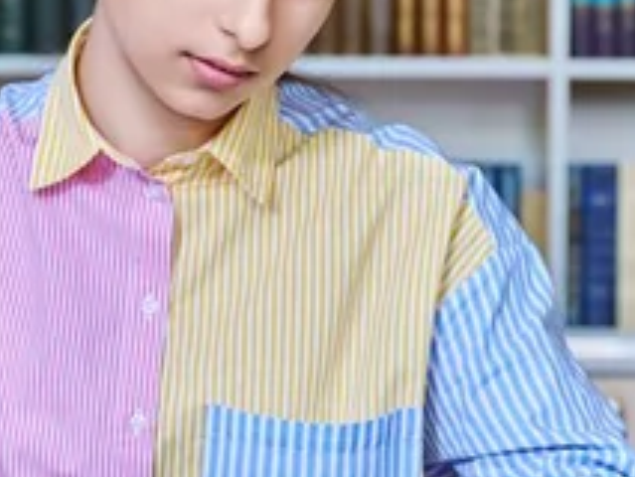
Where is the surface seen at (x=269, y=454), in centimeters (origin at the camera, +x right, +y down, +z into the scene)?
(-3, 15, 171)

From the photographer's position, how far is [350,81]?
326 centimetres

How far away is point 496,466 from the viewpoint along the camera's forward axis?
169 cm

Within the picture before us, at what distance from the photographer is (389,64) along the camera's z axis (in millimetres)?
3136

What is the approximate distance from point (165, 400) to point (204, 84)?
244 mm

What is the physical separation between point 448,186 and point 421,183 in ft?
0.07

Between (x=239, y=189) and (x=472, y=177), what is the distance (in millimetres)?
180

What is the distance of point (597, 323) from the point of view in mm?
3210

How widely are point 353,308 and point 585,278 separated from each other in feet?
4.90

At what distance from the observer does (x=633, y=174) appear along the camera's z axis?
126 inches

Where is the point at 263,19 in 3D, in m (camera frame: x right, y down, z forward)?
(-0.03, -0.14, 1.53)

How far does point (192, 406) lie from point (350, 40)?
1.53m

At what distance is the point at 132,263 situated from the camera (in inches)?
67.2

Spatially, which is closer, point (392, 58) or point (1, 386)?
point (1, 386)

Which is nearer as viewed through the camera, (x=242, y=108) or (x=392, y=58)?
(x=242, y=108)

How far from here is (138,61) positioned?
1615mm

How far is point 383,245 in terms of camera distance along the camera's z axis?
1742 mm

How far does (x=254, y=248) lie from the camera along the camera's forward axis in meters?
1.74

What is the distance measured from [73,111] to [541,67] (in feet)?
4.94

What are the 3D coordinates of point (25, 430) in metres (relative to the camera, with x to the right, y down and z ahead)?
(-0.21, 0.14, 1.68)
